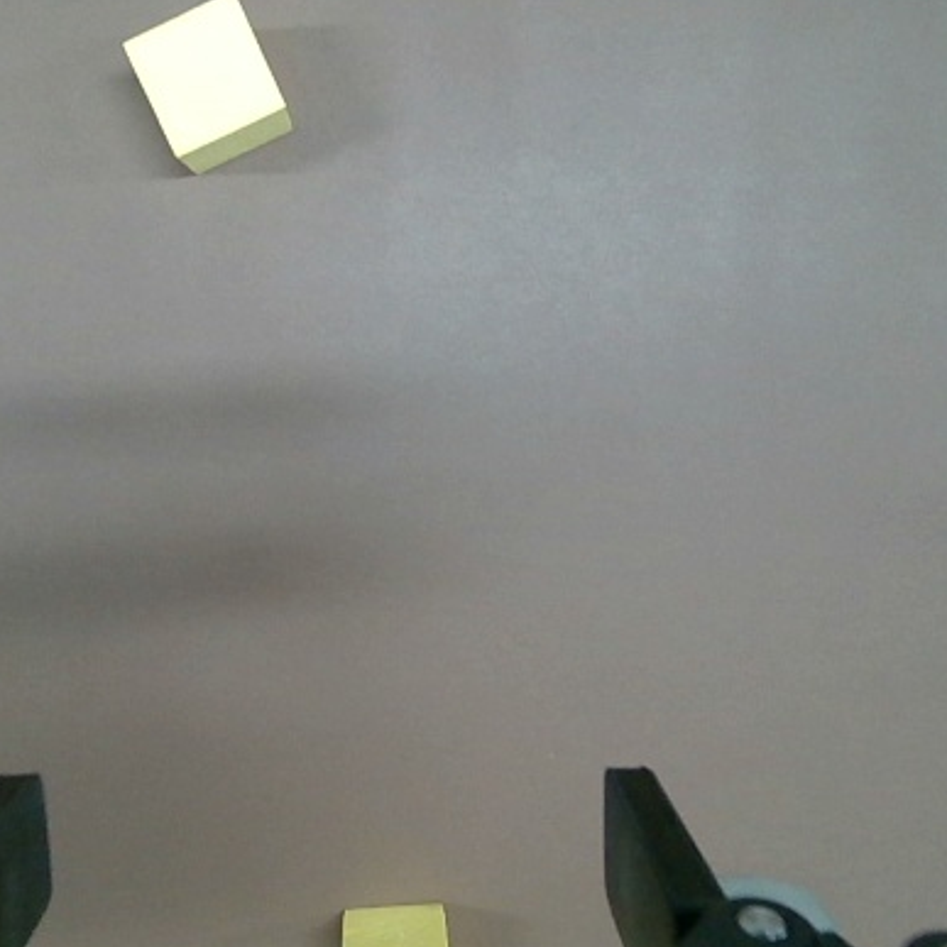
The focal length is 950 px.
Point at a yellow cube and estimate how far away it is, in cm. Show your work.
Location: (201, 69)
Opposite edges: (156, 110), (264, 59)
Span in the image = sqrt((264 - 156)**2 + (110 - 59)**2) = 119 px
Real span ~ 5.9 cm
Distance = focal length * real span / span in the image = 950 * 5.9 / 119 = 47.1 cm
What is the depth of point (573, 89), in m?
0.522
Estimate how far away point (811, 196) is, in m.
0.532
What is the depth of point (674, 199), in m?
0.531
